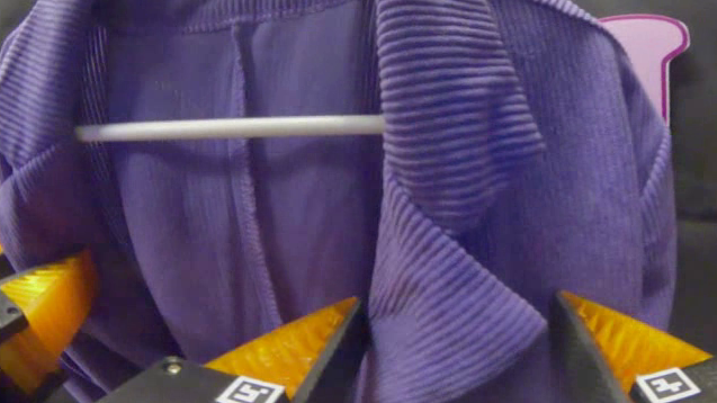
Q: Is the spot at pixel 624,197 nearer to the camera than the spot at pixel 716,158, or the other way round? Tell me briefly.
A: That would be the spot at pixel 624,197.
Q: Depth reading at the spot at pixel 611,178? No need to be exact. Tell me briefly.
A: That's 12 cm.
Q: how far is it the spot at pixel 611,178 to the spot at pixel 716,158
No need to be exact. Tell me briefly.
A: It's about 28 cm.
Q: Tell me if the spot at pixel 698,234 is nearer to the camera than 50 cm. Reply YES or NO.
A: YES.
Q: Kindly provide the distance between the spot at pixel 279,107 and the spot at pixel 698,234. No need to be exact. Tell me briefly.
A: Looks like 43 cm.
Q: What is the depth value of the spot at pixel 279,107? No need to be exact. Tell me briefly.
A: Approximately 14 cm.
